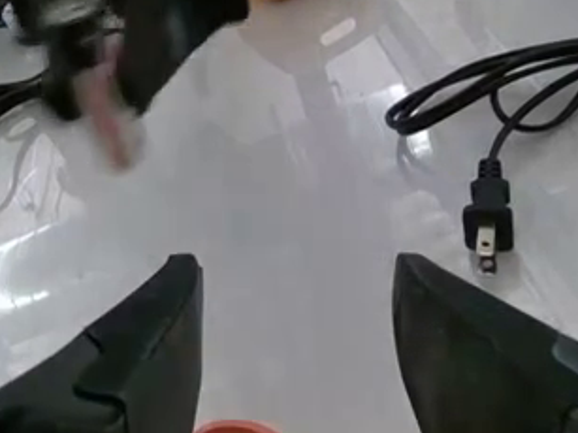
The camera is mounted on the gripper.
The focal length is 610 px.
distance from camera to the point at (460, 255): 270 mm
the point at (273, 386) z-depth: 257 mm
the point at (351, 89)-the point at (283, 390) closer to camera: the point at (283, 390)
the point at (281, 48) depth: 441 mm
